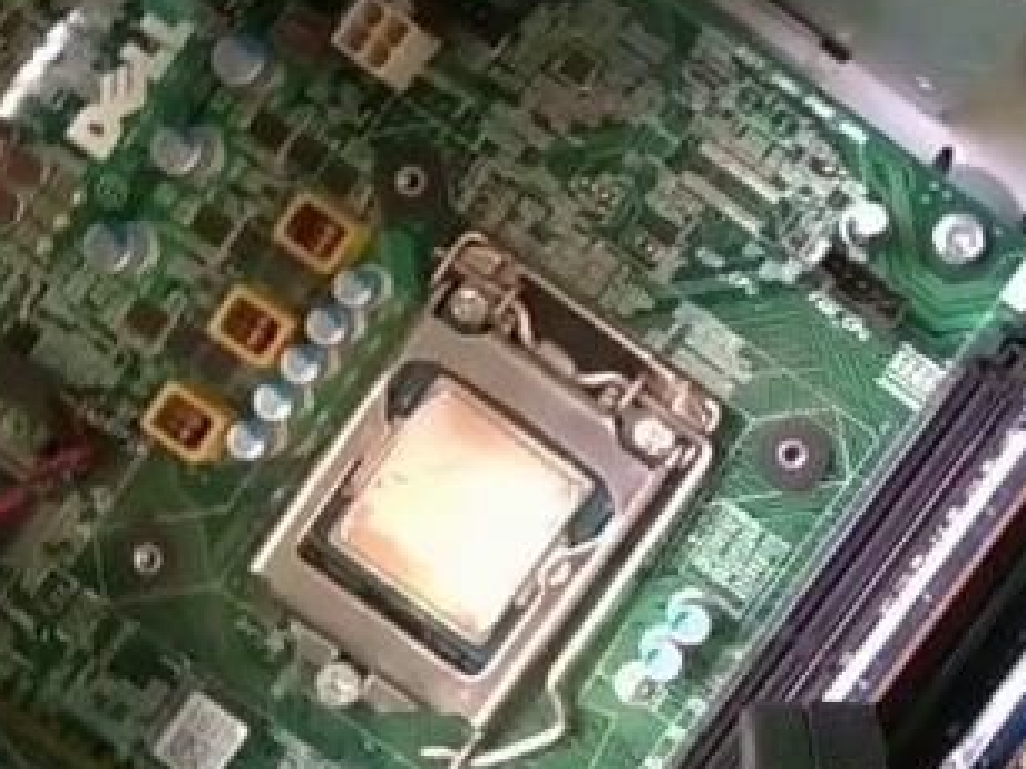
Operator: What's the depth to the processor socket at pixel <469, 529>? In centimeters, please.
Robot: about 20.8 centimeters
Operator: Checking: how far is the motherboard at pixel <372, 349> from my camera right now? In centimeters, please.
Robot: about 20.9 centimeters
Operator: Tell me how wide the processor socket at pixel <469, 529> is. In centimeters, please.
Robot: about 5.0 centimeters
